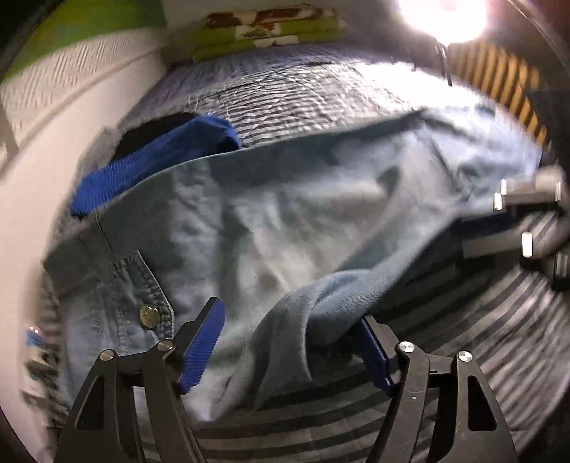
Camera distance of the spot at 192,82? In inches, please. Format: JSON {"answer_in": 24.4}
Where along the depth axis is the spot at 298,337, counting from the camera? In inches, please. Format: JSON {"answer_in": 3.6}
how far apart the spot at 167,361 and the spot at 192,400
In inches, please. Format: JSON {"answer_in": 3.3}
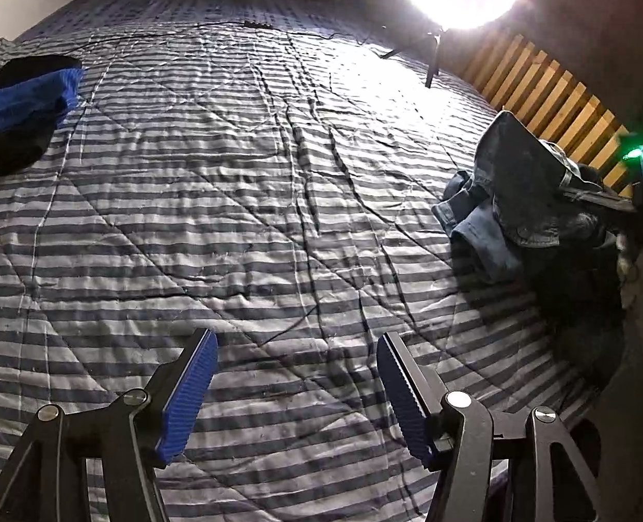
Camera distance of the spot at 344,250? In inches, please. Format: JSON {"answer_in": 12.7}
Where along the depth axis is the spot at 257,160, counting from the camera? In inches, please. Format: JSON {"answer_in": 14.0}
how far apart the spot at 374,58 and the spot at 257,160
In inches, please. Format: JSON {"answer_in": 22.8}
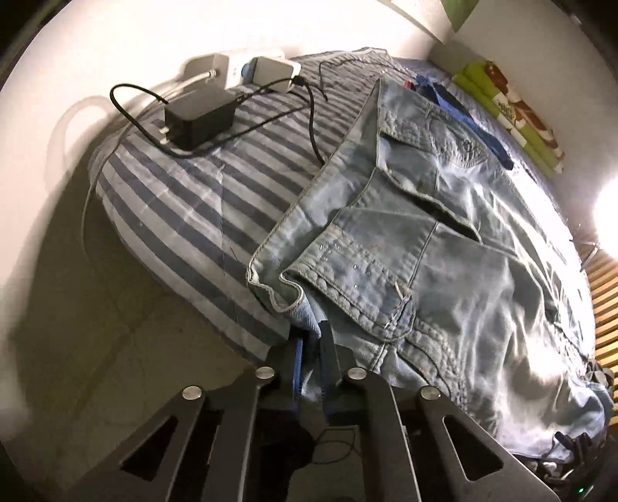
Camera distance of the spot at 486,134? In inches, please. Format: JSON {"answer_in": 12.8}
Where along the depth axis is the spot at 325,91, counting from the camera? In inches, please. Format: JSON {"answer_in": 11.8}
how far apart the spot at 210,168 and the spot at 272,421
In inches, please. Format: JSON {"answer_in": 7.8}
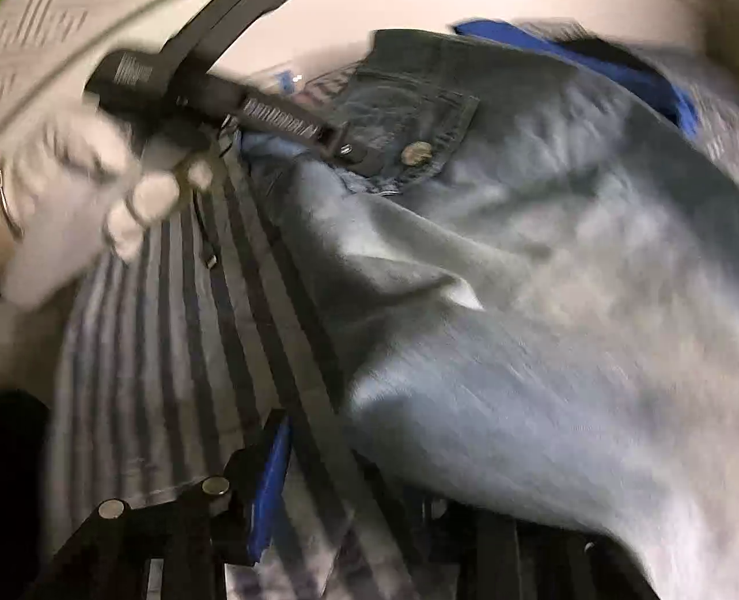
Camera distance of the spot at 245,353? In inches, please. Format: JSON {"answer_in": 5.8}
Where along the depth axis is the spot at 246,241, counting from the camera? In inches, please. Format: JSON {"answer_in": 7.8}
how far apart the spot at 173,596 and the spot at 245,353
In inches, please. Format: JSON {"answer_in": 4.6}
